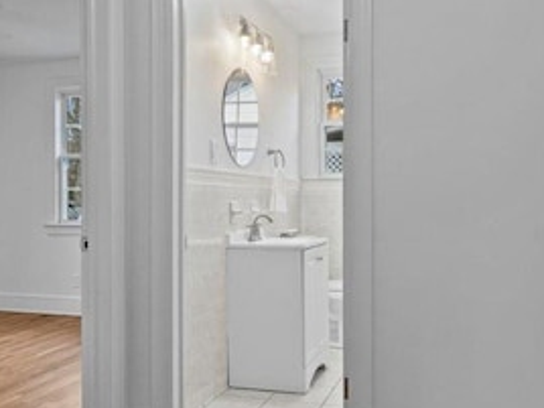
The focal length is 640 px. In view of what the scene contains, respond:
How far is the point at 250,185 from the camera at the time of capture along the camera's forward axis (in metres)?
4.23

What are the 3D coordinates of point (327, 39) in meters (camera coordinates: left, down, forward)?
(-0.49, -1.43, 5.57)

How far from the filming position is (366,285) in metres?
2.45

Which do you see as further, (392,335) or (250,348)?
(250,348)

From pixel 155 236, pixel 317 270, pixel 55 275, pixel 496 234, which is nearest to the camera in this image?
pixel 496 234

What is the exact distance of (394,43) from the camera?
243cm

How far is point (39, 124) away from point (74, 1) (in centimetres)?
207

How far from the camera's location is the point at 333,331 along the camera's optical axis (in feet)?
15.6

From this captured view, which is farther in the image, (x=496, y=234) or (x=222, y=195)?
(x=222, y=195)

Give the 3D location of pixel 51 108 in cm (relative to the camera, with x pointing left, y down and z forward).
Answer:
(224, -97, 655)

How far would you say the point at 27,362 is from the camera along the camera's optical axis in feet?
14.7

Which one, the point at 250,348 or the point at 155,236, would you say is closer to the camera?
the point at 155,236

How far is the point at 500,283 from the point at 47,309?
5.30m

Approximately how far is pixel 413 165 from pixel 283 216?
2.39 m

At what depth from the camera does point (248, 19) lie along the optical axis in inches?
167

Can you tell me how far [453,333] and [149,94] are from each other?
5.12ft

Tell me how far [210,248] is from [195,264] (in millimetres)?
203

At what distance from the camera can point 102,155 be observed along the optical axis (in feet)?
8.73

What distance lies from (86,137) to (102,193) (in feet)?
0.83

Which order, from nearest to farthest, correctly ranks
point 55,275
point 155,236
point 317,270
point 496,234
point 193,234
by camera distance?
point 496,234 < point 155,236 < point 193,234 < point 317,270 < point 55,275

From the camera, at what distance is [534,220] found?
7.50 ft

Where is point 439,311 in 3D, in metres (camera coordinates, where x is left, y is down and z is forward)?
(-0.62, 0.40, 2.38)

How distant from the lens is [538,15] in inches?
89.7
